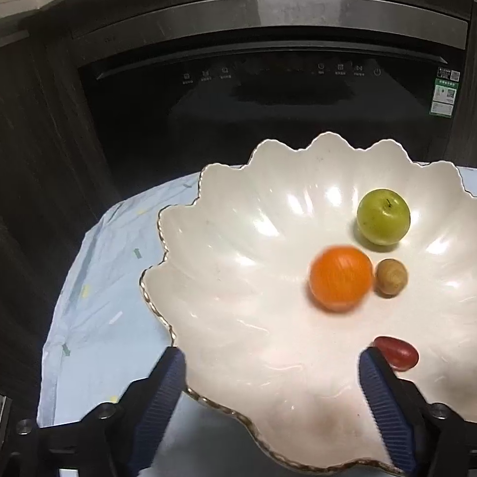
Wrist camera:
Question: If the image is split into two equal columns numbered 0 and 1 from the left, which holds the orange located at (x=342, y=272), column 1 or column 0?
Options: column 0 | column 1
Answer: column 1

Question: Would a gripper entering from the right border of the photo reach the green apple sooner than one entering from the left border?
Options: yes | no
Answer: yes

